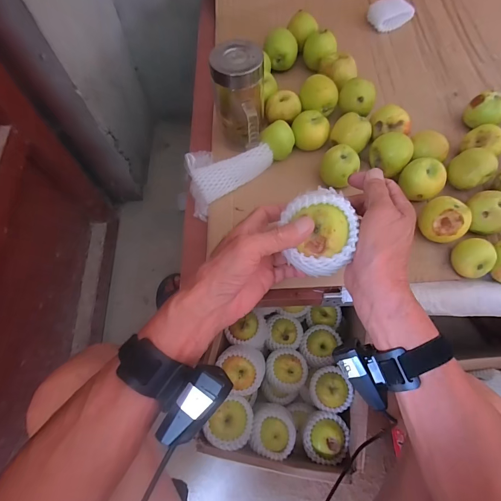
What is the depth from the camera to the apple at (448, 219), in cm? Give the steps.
Edges: (417, 219), (472, 219)
Real size across the line of sight ≈ 7.4 cm
Size in pixels = 472 − 417 = 55 px
Focal length ≈ 310 px
Distance = focal length × real size / size in pixels = 310 × 7.4 / 55 = 41.7 cm
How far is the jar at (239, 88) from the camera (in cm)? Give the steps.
Edges: (236, 39), (236, 149)
Real size across the line of sight ≈ 16.6 cm
Size in pixels = 149 − 39 = 110 px
Distance = focal length × real size / size in pixels = 310 × 16.6 / 110 = 46.8 cm
